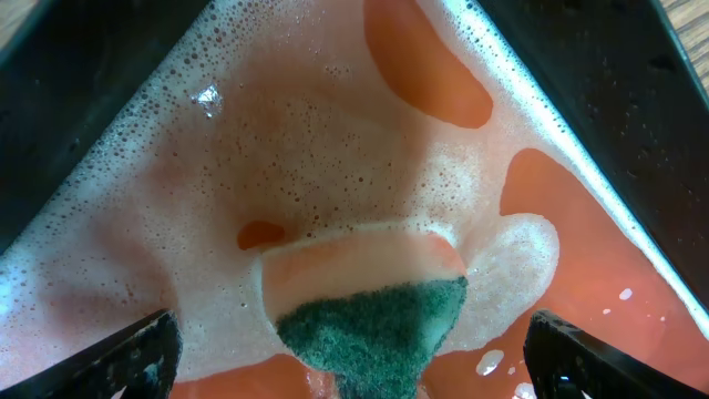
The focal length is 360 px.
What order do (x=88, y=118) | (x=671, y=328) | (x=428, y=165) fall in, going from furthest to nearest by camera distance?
(x=671, y=328) → (x=428, y=165) → (x=88, y=118)

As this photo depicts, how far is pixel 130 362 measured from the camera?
78 mm

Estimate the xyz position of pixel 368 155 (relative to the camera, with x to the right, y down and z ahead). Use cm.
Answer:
(0.5, -1.1, 9.6)

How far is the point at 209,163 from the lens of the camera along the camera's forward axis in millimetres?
89

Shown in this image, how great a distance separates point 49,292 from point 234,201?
0.050m

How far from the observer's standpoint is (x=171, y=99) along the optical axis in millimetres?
82

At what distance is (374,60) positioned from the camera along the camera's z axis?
0.292ft

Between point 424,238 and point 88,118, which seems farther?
point 424,238

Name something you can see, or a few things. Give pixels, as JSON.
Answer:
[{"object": "sponge", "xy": [366, 299]}]

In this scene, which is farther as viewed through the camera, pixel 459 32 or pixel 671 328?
pixel 671 328

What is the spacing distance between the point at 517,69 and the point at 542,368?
7.8 cm

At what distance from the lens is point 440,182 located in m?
0.103

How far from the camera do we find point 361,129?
9.4 cm

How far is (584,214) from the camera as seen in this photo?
0.116 m

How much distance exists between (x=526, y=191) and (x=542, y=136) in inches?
0.66

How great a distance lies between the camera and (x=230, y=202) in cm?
9.3

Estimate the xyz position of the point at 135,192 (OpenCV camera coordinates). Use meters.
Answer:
(-0.052, -0.001, 0.086)

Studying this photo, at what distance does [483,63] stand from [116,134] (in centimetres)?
9.2
